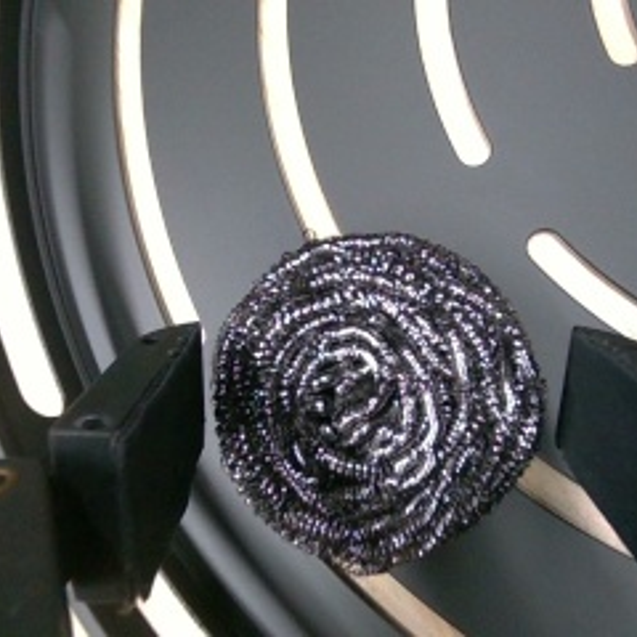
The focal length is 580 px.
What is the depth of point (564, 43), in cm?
13.5
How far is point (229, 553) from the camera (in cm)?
13.5
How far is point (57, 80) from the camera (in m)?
0.16
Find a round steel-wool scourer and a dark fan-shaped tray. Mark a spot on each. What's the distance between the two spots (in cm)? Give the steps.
Round steel-wool scourer: pixel (375, 410), depth: about 7.7 cm
Dark fan-shaped tray: pixel (585, 120), depth: about 13.2 cm
Gap in the image plane: about 7.8 cm
Depth gap = 13.2 - 7.7 = 5.5 cm
Total distance = sqrt(gap in the image plane^2 + depth gap^2) = sqrt(7.8^2 + 5.5^2) = 9.5 cm
